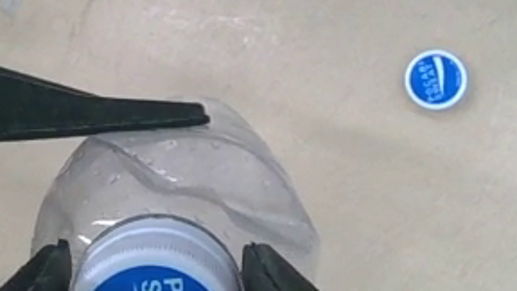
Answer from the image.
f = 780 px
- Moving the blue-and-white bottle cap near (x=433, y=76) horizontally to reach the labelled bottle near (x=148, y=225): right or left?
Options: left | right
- left
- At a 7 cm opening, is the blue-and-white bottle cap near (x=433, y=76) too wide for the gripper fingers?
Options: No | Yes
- No
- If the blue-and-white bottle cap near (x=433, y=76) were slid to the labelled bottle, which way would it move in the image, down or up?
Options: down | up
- down
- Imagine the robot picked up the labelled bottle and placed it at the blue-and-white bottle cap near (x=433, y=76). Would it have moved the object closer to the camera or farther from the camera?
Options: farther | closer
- farther
